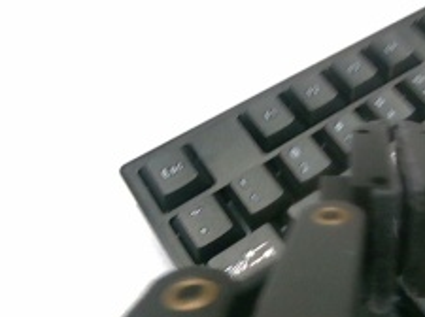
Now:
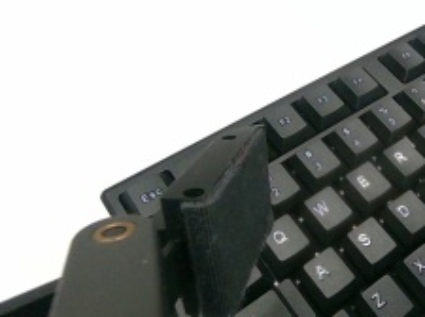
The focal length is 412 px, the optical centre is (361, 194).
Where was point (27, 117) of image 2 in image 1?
[43, 89]
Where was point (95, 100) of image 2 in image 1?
[112, 71]
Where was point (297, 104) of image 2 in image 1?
[326, 74]
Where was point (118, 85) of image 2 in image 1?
[136, 55]
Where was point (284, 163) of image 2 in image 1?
[313, 136]
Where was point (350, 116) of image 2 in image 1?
[383, 86]
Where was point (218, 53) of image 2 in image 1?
[240, 21]
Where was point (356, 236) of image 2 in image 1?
hidden
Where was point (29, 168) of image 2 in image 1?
[46, 142]
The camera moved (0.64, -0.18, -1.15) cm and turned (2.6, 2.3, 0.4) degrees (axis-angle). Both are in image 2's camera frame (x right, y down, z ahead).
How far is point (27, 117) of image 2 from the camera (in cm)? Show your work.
In image 1: (43, 89)
Lens distortion: small
Corrected for the turn = (43, 89) rotated by (-2.6, -2.3, -0.4) degrees = (19, 108)
Parallax in y = 108 - 117 = -9 px, too small to triangulate
Estimated depth ~ 17.4 cm
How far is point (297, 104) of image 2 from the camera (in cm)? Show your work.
In image 1: (326, 74)
Lens distortion: small
Corrected for the turn = (326, 74) rotated by (-2.6, -2.3, -0.4) degrees = (309, 94)
Parallax in x = 309 - 297 = 12 px
Pixels from centre = 309 - 361 = -52 px
Depth = (focal length * move right - pixels from centre * move ahead) / parallax = (412 * 0.64 - (-52) * (-1.15)) / 12 = (263.68 - 59.8) / 12 = 203.88 / 12 = 17.0 cm
